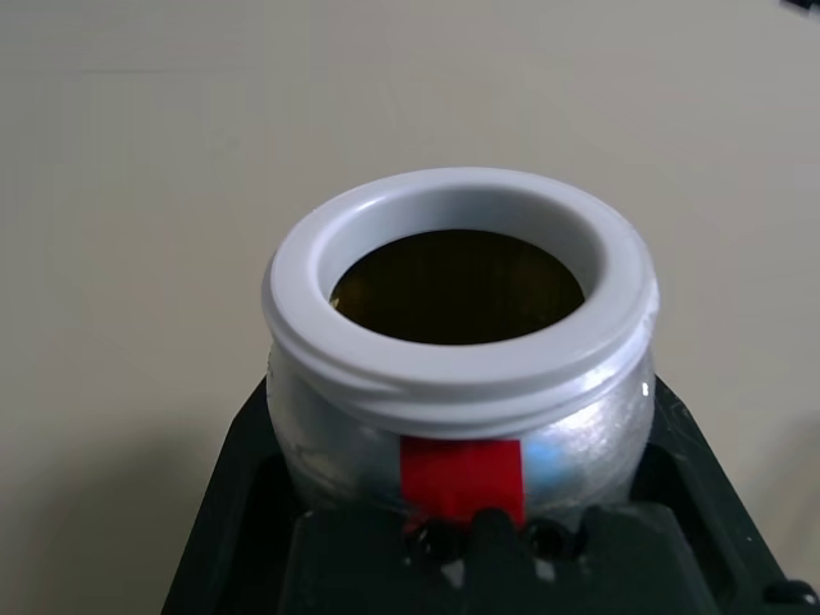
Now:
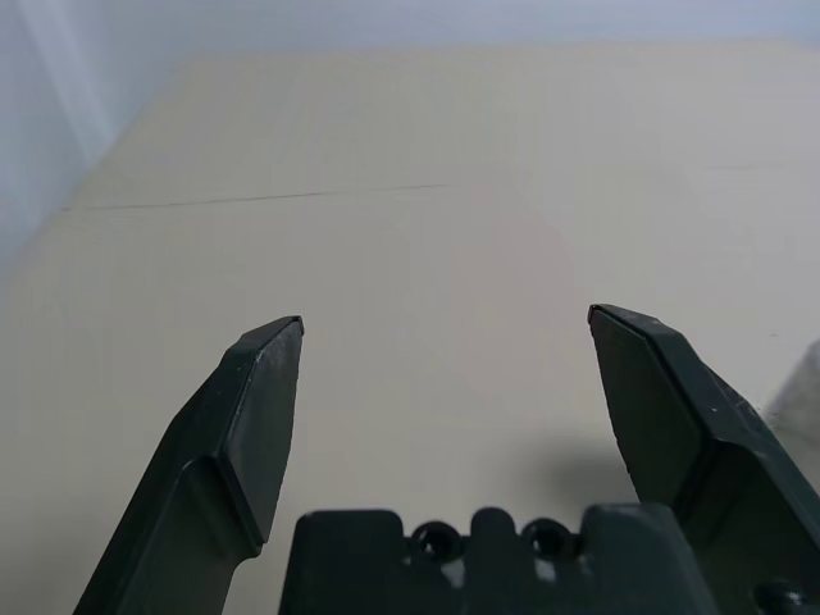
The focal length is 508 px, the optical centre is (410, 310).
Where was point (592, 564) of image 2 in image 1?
on the gripper
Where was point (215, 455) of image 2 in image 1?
on the gripper
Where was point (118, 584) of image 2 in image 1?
on the gripper
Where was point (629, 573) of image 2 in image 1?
on the gripper
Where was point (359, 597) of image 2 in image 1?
on the gripper
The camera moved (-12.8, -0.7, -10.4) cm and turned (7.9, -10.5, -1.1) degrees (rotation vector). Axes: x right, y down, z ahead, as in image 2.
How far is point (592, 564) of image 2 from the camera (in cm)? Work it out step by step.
In image 1: it moves with the camera, so can't triangulate
Estimated depth ≈ 6.0 cm
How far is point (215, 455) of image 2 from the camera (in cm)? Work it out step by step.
In image 1: it moves with the camera, so can't triangulate
Estimated depth ≈ 7.7 cm
